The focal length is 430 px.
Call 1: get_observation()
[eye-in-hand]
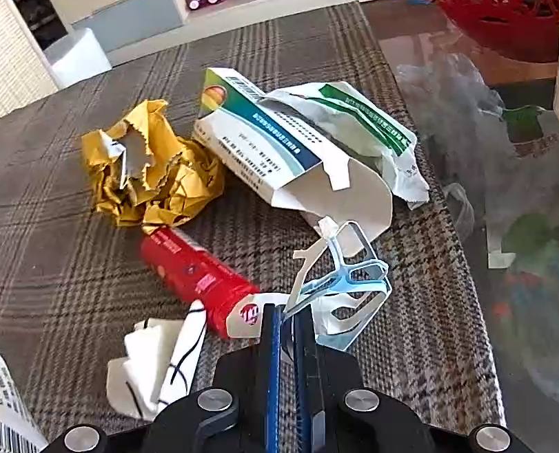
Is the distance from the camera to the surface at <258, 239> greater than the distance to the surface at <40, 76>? no
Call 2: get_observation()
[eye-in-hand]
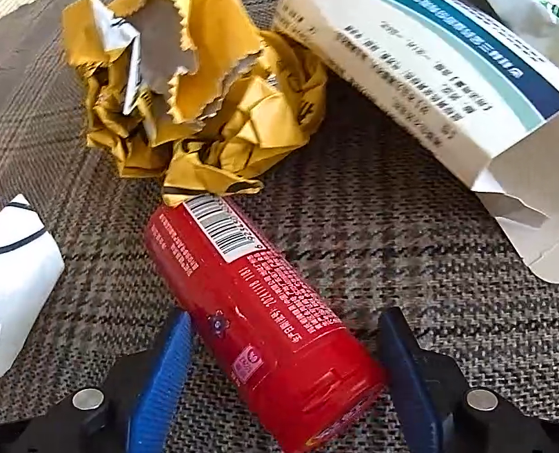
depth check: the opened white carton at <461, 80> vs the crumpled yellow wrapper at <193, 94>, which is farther the crumpled yellow wrapper
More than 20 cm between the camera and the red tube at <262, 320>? no
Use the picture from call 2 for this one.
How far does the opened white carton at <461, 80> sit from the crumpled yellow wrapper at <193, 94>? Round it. 7 cm
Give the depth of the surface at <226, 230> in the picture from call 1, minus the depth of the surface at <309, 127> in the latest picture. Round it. 15 cm
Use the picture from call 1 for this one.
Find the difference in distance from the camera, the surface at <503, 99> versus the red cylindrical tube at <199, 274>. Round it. 23 cm
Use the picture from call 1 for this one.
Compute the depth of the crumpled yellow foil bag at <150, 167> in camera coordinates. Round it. 25 cm
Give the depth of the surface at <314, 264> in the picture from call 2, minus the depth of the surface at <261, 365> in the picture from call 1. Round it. 5 cm
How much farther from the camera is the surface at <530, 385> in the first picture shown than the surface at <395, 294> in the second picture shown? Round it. 12 cm
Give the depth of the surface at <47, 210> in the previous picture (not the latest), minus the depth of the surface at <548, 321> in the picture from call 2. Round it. 26 cm
